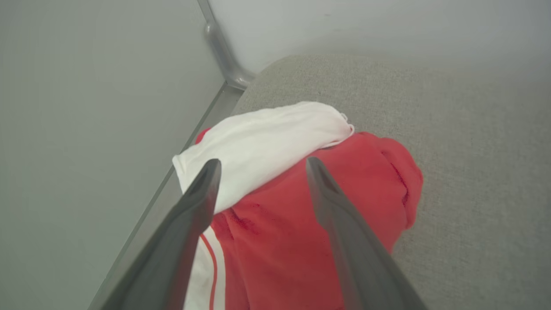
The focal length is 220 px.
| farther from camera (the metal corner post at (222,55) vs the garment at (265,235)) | The metal corner post |
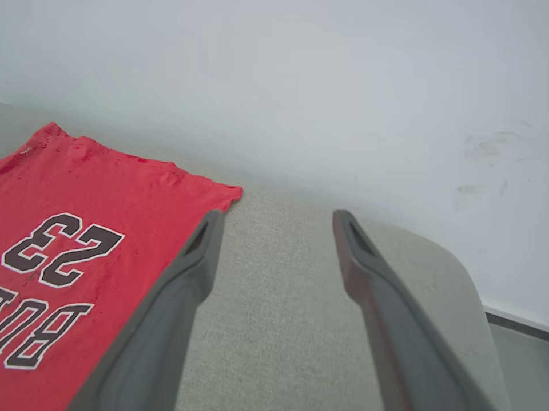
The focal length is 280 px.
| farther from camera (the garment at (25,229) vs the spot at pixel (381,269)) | The garment at (25,229) |
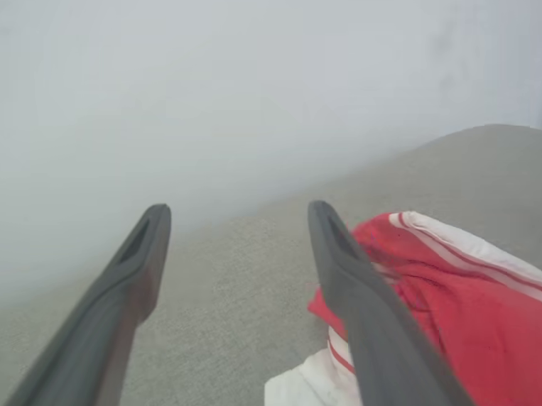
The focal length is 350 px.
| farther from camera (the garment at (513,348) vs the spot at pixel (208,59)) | The spot at pixel (208,59) |
